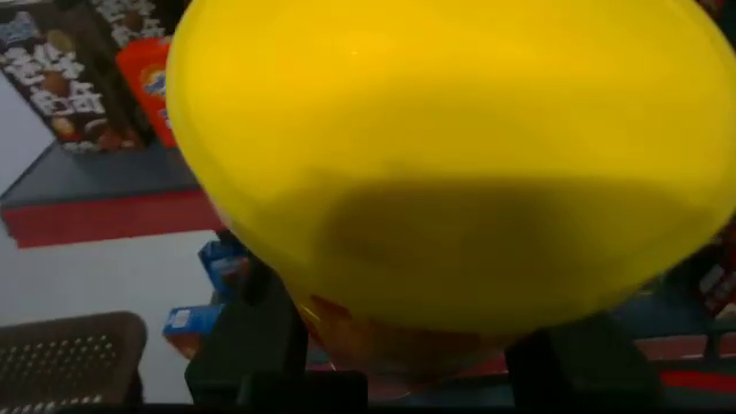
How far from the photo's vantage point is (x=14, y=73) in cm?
33.7

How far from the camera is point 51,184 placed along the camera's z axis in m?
0.37

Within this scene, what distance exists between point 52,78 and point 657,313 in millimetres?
912

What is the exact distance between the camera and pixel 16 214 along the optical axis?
0.36m

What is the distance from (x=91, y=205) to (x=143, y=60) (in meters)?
0.15

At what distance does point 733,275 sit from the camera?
23.40 inches

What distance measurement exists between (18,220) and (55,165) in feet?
0.21

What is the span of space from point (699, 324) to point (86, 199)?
907mm

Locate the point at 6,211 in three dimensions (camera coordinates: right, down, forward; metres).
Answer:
(-0.347, -0.007, 0.355)

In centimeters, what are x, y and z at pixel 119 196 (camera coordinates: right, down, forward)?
(-23.7, -2.1, 35.3)

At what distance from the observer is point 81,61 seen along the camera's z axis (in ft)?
1.09

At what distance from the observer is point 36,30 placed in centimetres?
31.3

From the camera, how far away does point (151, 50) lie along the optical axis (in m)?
0.33

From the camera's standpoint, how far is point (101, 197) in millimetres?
353

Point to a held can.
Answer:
(460, 150)

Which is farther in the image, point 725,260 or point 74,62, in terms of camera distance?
point 725,260
